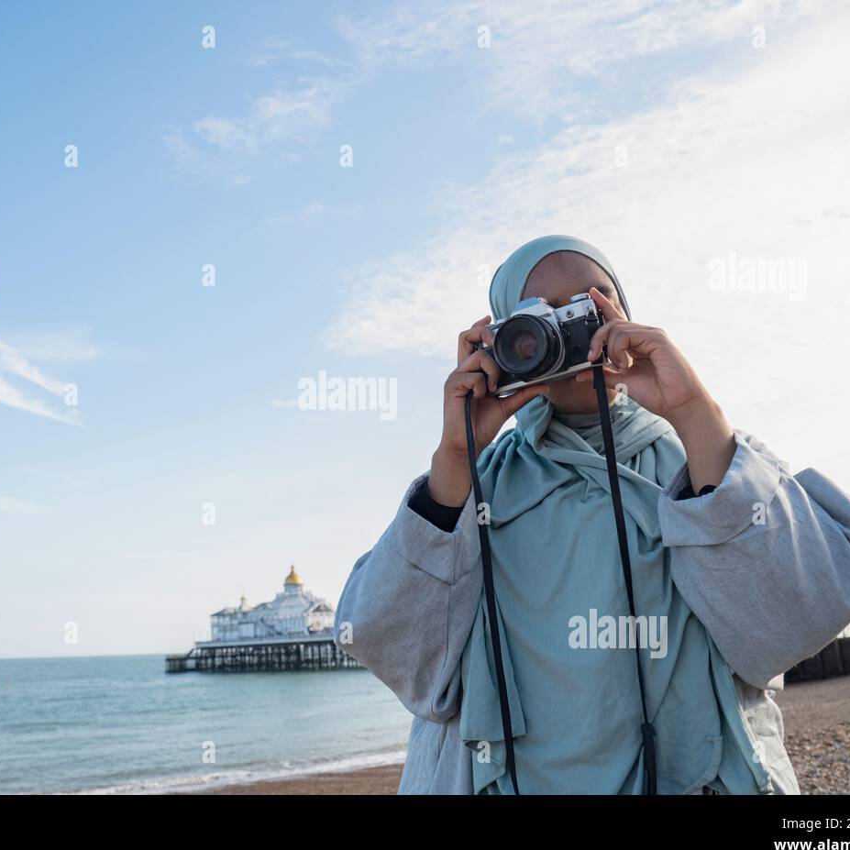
Camera distance of the light blue hijab (m)? 1.50 m.
Guess how far the light blue jacket is from the lens. [m] 1.43 m.
is the camera less than 0.83 m away from the woman
Write 1 for yes and 0 for no. 0
Compute the norm of the vector from the surface at (821, 602) to the surface at (805, 539). [m] 0.08 m.
Estimate how far from the lens the surface at (534, 736) is. [m] 1.48 m.
Need depth of the surface at (798, 592) from the camera. [m] 1.39 m.
How far is the surface at (805, 539) from me, looking through this camera (m)? 1.41 m.
What's the straight distance from the woman at (565, 570) over to the light blue jacket at (708, 570) (m)? 0.20 m.
